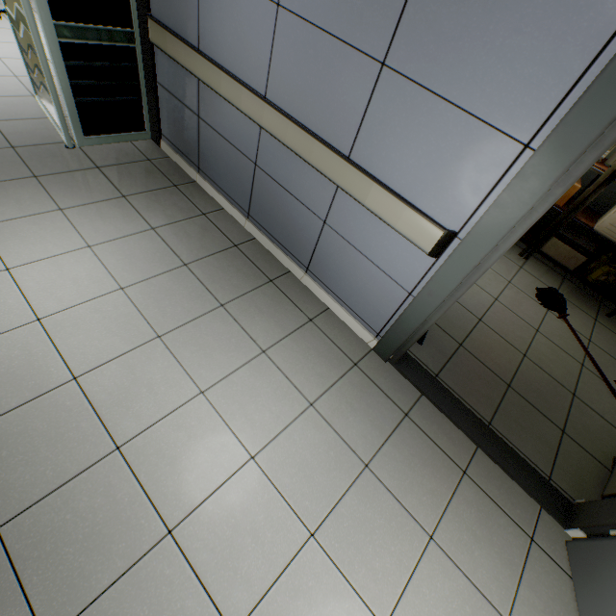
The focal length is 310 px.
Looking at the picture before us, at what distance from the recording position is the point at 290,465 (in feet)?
5.91

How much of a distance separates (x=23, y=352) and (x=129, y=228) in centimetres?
124

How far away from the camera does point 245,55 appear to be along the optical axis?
2.13 meters

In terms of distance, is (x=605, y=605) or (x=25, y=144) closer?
(x=605, y=605)

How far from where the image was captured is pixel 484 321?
310cm

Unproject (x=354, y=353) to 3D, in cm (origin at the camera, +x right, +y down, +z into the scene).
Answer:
(37, 36, 242)

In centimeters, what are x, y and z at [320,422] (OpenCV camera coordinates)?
(8, 74, 201)

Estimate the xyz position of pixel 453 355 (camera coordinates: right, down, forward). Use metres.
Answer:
(1.28, 0.42, 2.70)

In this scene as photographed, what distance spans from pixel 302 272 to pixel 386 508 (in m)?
1.80

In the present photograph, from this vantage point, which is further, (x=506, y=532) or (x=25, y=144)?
(x=25, y=144)

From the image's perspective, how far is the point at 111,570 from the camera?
1.35 m

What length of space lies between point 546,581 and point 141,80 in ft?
16.6

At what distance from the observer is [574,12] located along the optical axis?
1.08 metres

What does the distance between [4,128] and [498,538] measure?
524 cm

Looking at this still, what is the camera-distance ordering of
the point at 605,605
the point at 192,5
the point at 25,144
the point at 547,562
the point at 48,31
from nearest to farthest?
the point at 605,605 < the point at 547,562 < the point at 192,5 < the point at 48,31 < the point at 25,144

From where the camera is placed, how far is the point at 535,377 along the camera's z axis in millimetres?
2801

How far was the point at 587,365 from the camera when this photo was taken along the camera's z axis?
10.2ft

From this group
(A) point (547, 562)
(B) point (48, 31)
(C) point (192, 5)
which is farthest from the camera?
(B) point (48, 31)

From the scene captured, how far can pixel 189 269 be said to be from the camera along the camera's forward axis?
8.21 feet

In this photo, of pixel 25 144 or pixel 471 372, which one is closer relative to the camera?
pixel 471 372

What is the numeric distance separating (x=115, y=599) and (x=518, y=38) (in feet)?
9.19

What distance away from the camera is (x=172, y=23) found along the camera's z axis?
2.49m

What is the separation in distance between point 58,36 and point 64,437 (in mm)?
3091
